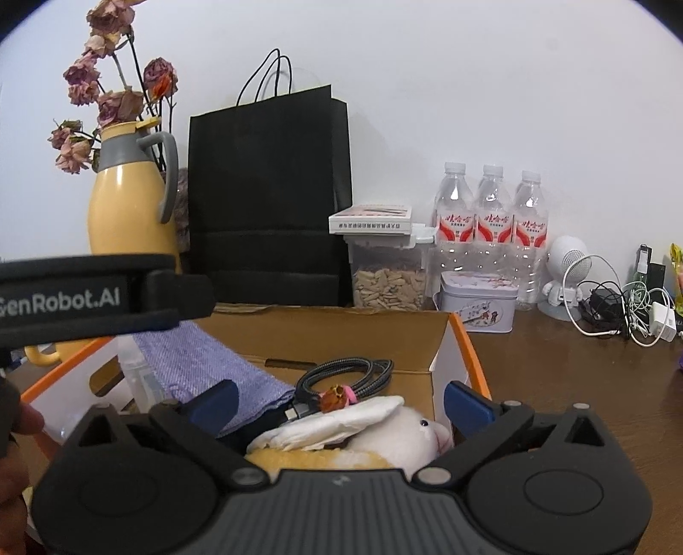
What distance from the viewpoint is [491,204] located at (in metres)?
0.426

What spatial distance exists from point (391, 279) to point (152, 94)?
1.335ft

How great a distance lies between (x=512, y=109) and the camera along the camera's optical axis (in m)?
0.387

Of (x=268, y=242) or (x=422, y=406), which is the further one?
(x=268, y=242)

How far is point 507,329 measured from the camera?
0.393 meters

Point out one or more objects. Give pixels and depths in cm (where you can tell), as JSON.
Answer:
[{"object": "purple cloth", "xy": [205, 367], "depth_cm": 21.8}, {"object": "white plush toy", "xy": [384, 431], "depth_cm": 17.2}, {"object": "cable", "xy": [350, 376]}]

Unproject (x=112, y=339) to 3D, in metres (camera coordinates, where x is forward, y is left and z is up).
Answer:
(0.260, 0.233, -0.032)

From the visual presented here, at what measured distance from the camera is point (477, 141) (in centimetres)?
42.5

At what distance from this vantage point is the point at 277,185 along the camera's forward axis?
16.23 inches

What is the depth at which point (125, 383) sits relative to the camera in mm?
256

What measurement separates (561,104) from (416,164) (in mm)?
297

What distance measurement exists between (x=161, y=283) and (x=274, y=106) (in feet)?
1.309

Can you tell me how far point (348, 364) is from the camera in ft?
1.018

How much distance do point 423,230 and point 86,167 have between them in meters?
0.578

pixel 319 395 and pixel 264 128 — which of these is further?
pixel 264 128

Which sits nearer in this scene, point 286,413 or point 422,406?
point 286,413

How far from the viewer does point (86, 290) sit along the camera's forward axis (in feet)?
0.212

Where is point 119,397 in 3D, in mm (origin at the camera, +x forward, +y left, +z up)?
(244, 216, -87)
